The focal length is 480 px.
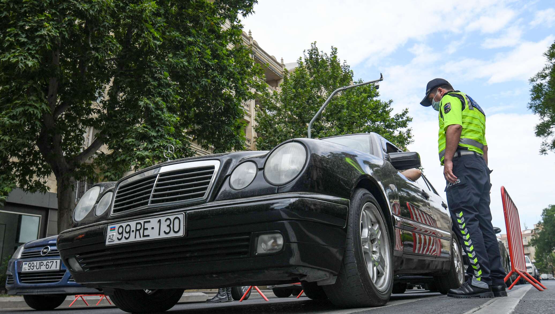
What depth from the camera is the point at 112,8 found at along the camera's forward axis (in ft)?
34.2

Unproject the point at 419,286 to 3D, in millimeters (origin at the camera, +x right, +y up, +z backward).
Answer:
(4950, -4528, -16734)

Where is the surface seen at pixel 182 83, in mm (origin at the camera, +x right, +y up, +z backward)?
(-2582, 1979, -12977)

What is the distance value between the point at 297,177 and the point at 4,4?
31.0ft

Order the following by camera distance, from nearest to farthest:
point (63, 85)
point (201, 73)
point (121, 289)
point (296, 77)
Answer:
point (121, 289) < point (63, 85) < point (201, 73) < point (296, 77)

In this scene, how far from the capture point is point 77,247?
2943mm

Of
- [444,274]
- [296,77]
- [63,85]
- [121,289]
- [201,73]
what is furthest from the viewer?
[296,77]

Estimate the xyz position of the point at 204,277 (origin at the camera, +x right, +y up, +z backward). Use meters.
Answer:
(-0.38, -0.63, -2.50)

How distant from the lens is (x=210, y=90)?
13414 mm

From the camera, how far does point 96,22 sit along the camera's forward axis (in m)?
10.2

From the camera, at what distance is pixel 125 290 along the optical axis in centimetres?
348

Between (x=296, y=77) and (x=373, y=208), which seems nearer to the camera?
(x=373, y=208)

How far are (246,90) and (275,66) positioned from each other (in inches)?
750

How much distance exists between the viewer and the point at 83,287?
492 cm

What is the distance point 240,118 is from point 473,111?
36.0ft

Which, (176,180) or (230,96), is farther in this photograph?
(230,96)

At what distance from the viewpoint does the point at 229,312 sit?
3.39 meters

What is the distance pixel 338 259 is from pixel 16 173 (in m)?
11.5

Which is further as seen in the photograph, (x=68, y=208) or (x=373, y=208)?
(x=68, y=208)

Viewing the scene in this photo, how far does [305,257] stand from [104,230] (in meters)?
1.21

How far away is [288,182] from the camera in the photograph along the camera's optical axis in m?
2.46

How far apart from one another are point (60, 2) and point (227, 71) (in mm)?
5047

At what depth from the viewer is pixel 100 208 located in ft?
10.4
